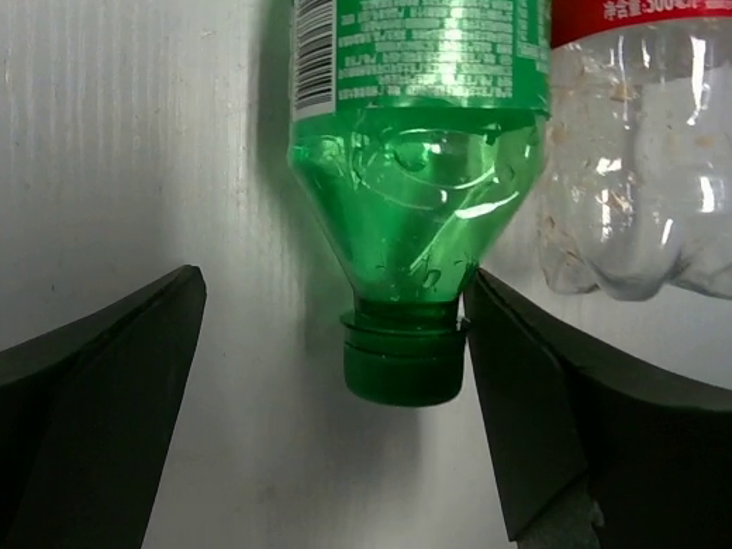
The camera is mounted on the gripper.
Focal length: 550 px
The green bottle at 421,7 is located 75mm from the end effector's fingertips.
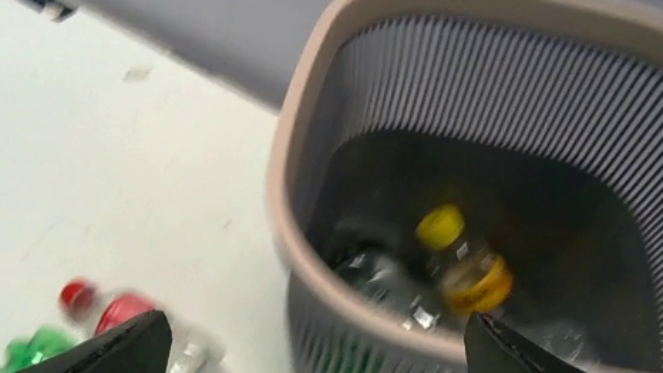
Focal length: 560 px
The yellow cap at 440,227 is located 326mm from the end effector's fingertips.
